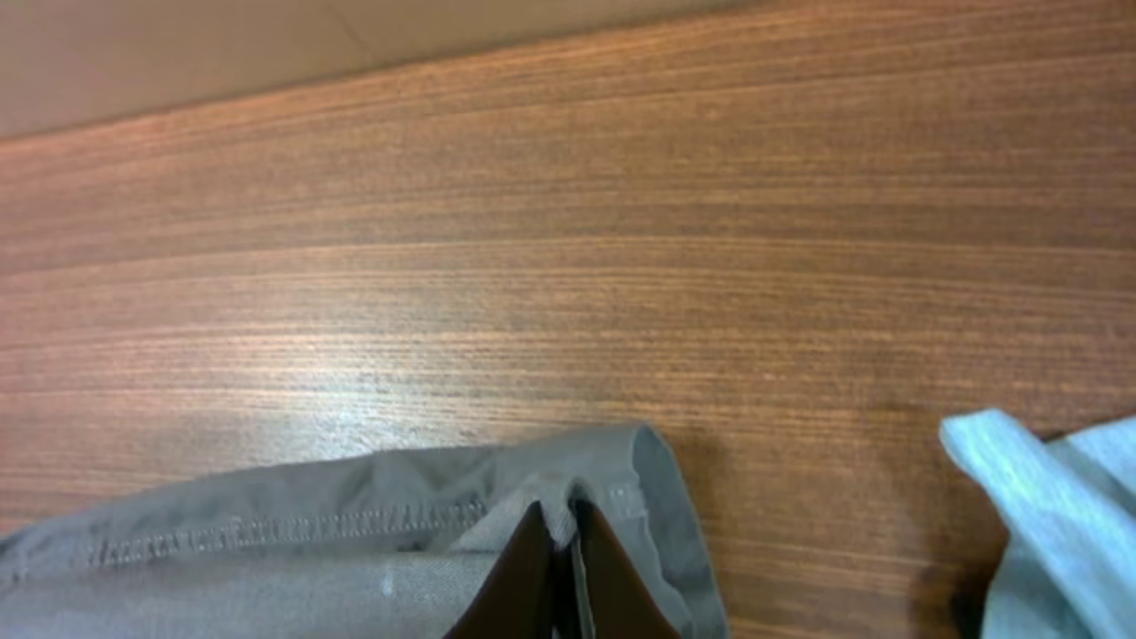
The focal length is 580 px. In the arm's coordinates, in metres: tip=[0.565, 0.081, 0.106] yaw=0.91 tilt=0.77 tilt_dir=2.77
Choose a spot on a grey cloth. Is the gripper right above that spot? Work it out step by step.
Grey cloth: at (329, 549)
Going straight down, the gripper lands at: (647, 513)
Gap right in the picture ≈ -0.127 m
Gap up in the picture ≈ -0.015 m
Picture right, in the arm's axes = (cos(yaw), sin(yaw)) = (cos(0.91), sin(0.91)) = (0.614, 0.790)
Picture up, in the arm's axes = (-sin(yaw), cos(yaw)) = (-0.790, 0.614)
Move = gap right · picture right + gap up · picture up = -0.127 · (0.614, 0.790) + (-0.015) · (-0.790, 0.614) = (-0.066, -0.110) m
Goal = tip + move = (0.565, 0.081) + (-0.066, -0.110) = (0.499, -0.029) m
Length of the move = √((-0.066)² + (-0.110)²) = 0.128 m
Lined up (within 0.02 m)? 0.128 ≥ 0.02, so no
